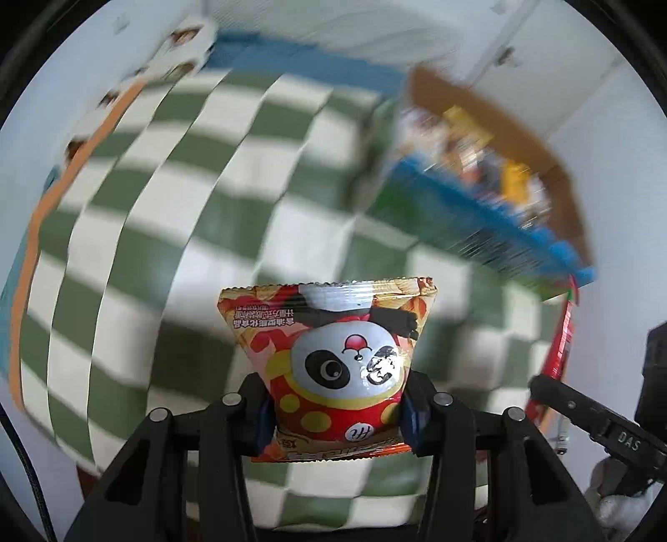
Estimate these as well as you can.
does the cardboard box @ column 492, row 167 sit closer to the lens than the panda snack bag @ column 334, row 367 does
no

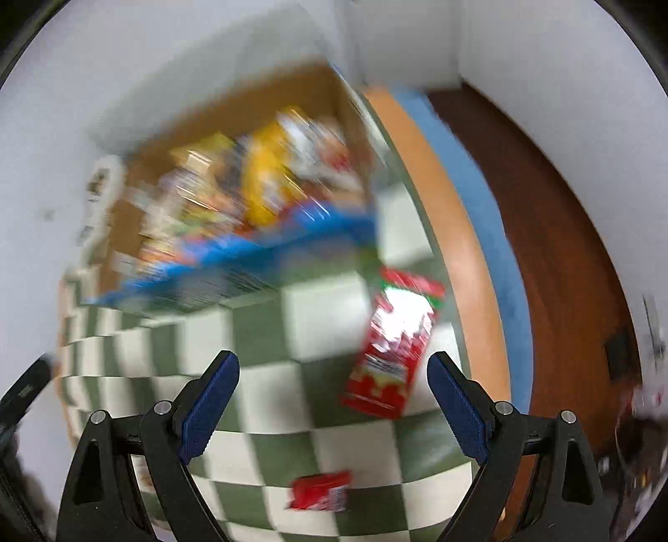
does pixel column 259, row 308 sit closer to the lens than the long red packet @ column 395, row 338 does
no

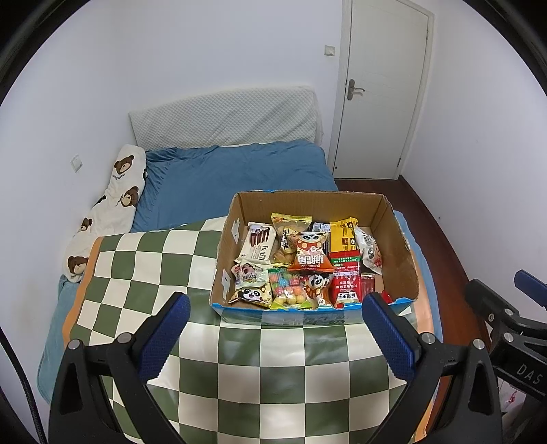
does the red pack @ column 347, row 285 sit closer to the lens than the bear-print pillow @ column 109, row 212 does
yes

